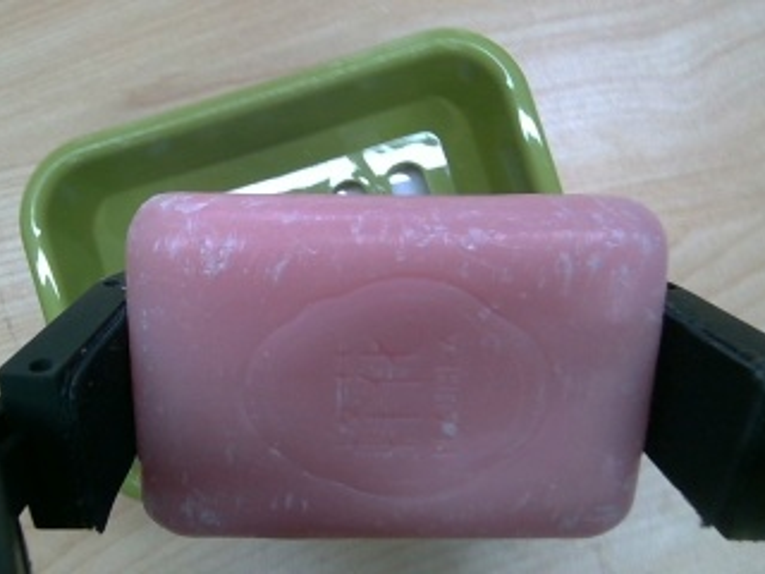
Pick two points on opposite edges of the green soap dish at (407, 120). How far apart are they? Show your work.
Physical size: about 12.8 cm
Edge pixels: (23, 230), (531, 103)
Size in the image = sqrt((531 - 23)^2 + (230 - 103)^2) = 524 px
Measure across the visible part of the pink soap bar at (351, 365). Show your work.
Physical size: about 7.3 cm
Edge pixels: (134, 363), (652, 368)
Size in the image = sqrt((652 - 134)^2 + (368 - 363)^2) = 518 px
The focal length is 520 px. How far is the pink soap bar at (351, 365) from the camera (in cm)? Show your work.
Distance = focal length * physical size / size in the image = 520 * 7.3 / 518 = 7.3 cm
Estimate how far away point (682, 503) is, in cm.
15.6
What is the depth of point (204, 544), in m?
0.160
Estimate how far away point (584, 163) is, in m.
0.159
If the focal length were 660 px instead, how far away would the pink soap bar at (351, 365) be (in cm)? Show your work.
Distance = focal length * physical size / size in the image = 660 * 7.3 / 518 = 9.3 cm
